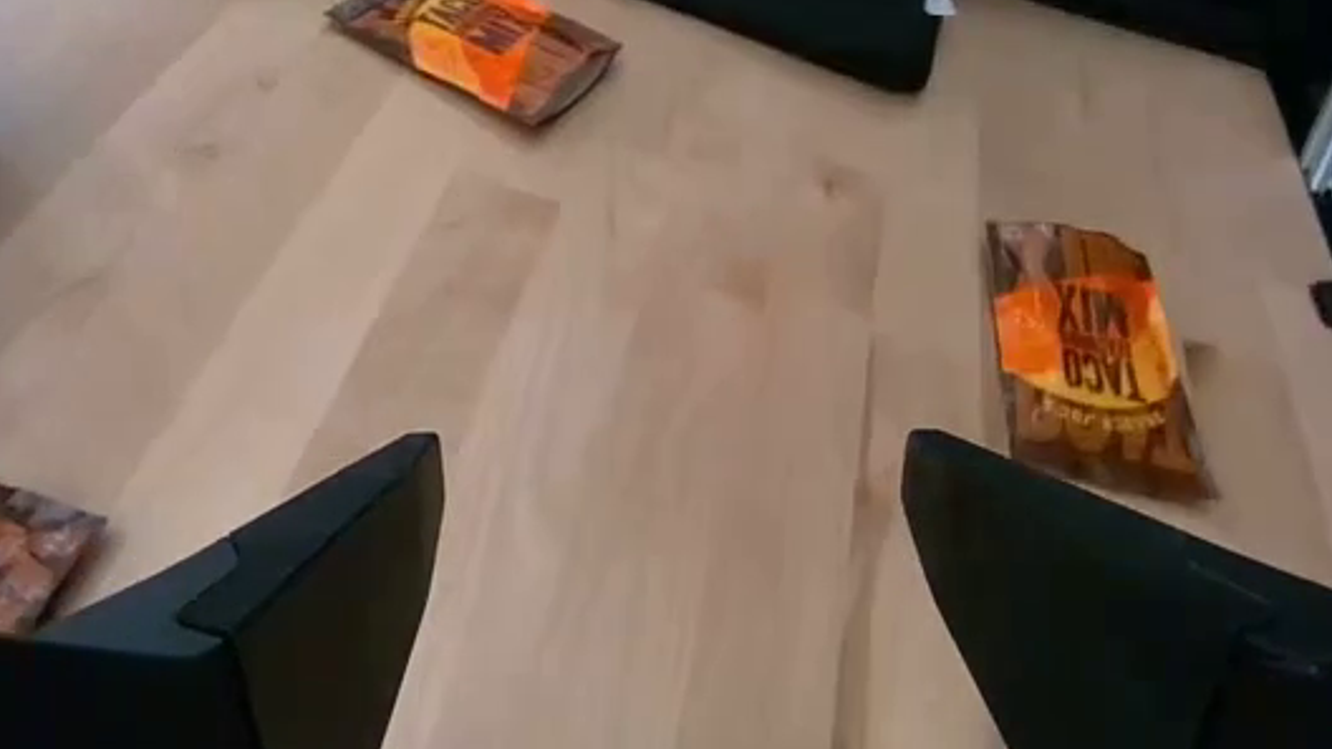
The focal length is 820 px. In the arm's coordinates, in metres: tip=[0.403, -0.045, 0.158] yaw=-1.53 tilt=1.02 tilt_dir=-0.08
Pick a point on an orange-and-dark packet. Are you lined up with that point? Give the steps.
Orange-and-dark packet: at (437, 13)
Going straight down, the gripper lands at: (521, 736)
Error right in the image ≈ -0.060 m
Error up in the image ≈ 0.316 m
Image right, in the arm's axes = (cos(yaw), sin(yaw)) = (cos(-1.53), sin(-1.53)) = (0.041, -0.999)
Image up, in the arm's axes = (-sin(yaw), cos(yaw)) = (0.999, 0.041)
Move = error right * image right + error up * image up = -0.060 * (0.041, -0.999) + 0.316 * (0.999, 0.041) = (0.313, 0.073) m
New position = tip + move = (0.403, -0.045) + (0.313, 0.073) = (0.716, 0.028) m
Length of the move = sqrt(0.313^2 + 0.073^2) = 0.321 m
Lined up (within 0.02 m)? 0.321 >= 0.02, so no
